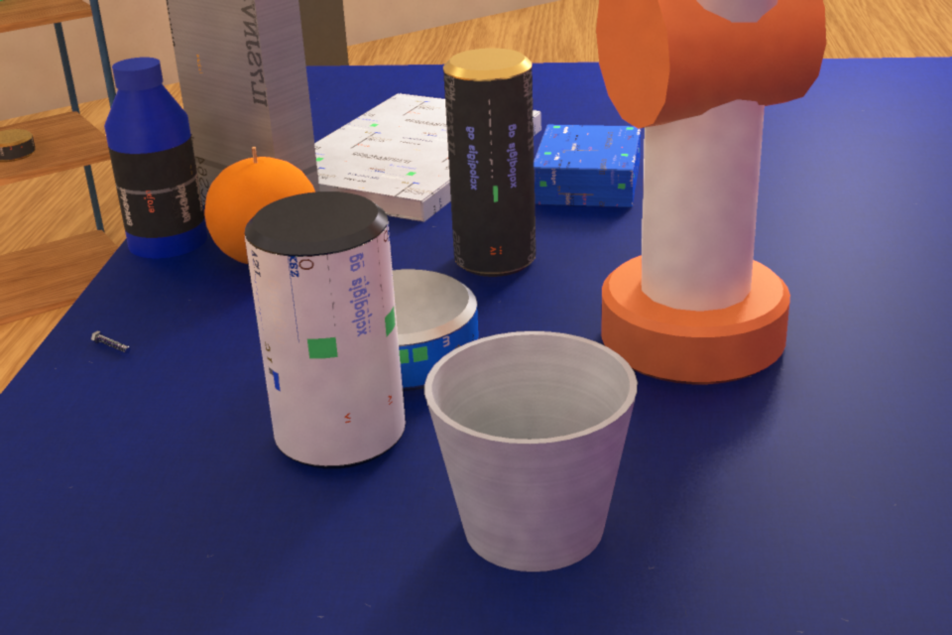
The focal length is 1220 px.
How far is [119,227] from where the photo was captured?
102.37 inches

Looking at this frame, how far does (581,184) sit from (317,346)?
0.347 m

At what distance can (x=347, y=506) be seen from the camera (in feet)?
1.861

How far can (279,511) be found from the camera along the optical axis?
0.566m

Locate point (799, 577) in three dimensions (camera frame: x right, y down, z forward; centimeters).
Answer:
(13.6, 10.9, 51.1)

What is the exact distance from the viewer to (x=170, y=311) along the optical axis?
29.43 inches

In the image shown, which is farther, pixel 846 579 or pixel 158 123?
pixel 158 123

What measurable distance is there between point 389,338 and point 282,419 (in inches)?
2.60

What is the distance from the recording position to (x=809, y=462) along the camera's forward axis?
58.2 centimetres

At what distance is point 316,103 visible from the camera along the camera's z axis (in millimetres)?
1086

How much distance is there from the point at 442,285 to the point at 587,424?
166mm

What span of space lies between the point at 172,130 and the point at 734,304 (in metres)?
0.376

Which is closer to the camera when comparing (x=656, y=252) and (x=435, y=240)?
(x=656, y=252)

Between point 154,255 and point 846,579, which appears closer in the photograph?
point 846,579

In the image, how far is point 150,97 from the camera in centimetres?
77.6

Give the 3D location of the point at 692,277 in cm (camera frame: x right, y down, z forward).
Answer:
(11.4, -2.1, 63.8)

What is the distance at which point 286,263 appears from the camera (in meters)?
0.538
